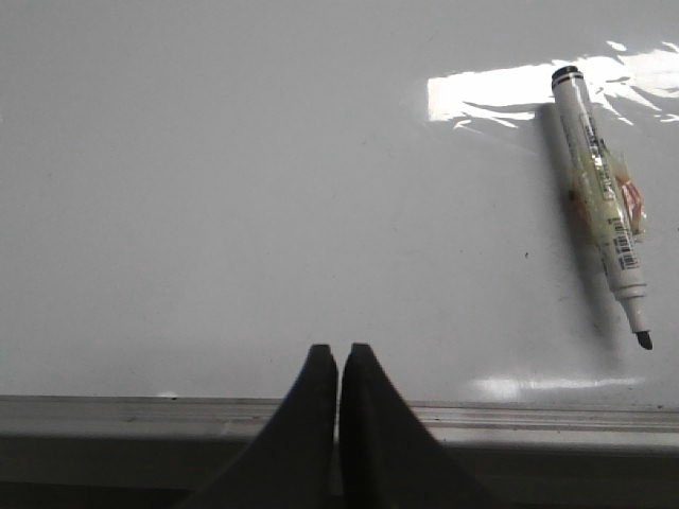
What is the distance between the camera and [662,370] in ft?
0.777

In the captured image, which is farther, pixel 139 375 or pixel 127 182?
pixel 127 182

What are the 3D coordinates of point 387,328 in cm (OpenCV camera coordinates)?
(2.3, 4.6, 25.3)

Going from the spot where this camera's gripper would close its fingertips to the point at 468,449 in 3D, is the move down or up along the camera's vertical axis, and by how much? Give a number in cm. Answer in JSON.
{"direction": "down", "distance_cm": 6.2}

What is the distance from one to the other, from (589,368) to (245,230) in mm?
177

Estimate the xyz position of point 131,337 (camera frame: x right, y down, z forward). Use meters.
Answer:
(-0.105, 0.053, 0.265)

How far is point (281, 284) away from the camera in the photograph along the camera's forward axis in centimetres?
26.4

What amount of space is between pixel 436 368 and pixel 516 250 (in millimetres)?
69

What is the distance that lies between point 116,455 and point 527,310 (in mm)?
207

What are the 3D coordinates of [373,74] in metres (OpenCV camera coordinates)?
(0.018, -0.086, 0.285)

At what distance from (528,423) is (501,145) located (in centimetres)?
13.3

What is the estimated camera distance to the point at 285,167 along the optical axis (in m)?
0.278

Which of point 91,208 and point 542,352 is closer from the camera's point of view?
point 542,352

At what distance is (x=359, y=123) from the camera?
27.9 cm

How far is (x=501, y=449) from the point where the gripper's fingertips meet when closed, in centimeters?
14.8

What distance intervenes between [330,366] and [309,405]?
0.016 m

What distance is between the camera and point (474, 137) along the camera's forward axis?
27.0 centimetres

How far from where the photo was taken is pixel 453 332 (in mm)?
249

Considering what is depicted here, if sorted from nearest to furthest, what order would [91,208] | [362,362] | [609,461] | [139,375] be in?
[362,362] < [609,461] < [139,375] < [91,208]

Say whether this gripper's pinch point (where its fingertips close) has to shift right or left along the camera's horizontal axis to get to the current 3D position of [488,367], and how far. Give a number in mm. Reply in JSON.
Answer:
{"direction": "right", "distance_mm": 69}

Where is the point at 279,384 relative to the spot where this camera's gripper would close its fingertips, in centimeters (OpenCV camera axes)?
(-2.9, 4.0, 13.6)

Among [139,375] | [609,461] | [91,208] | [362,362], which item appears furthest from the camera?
[91,208]

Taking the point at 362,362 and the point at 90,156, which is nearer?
the point at 362,362

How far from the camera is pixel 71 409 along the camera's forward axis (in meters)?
0.259

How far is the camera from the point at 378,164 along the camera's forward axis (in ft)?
0.894

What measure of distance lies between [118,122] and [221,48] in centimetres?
7.1

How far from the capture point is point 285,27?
300 mm
